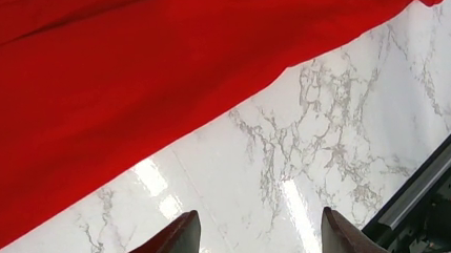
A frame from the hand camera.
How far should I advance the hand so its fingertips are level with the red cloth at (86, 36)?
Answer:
132 millimetres
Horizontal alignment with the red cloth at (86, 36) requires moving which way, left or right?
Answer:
Left
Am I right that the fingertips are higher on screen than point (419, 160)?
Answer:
No
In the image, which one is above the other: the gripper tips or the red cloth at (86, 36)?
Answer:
The red cloth at (86, 36)
